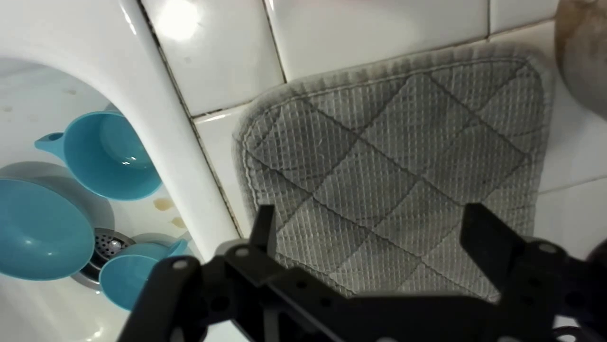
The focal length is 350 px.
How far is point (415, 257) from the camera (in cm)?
24.0
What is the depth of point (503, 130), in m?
0.20
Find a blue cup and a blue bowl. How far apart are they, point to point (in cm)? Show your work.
Blue cup: at (100, 150), depth ≈ 36.8 cm
Blue bowl: at (47, 236), depth ≈ 42.3 cm
Difference across the image ≈ 14.0 cm
Depth difference = 42.3 − 36.8 = 5.5 cm
Straight-line distance = √(difference across the image² + depth difference²) = √(14.0² + 5.5²) = 15.0 cm
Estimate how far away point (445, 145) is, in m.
0.20
